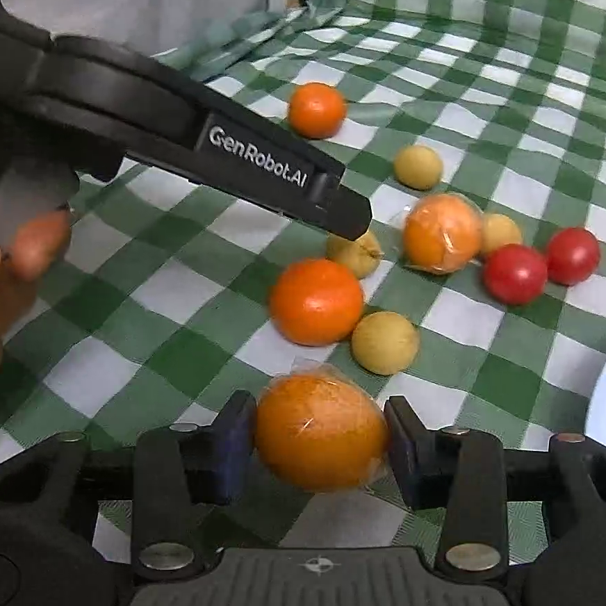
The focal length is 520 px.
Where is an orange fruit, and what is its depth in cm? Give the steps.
Location: (315, 302)
Endpoints: (269, 301), (363, 301)
Size in pixels = 363 − 269 = 94 px
Real size ≈ 4.5 cm
Depth = focal length × real size / size in pixels = 520 × 4.5 / 94 = 24.9 cm
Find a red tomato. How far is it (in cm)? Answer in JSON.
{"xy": [574, 249], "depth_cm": 27.6}
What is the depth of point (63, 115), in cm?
9.6
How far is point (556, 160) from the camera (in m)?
0.362
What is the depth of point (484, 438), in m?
0.092
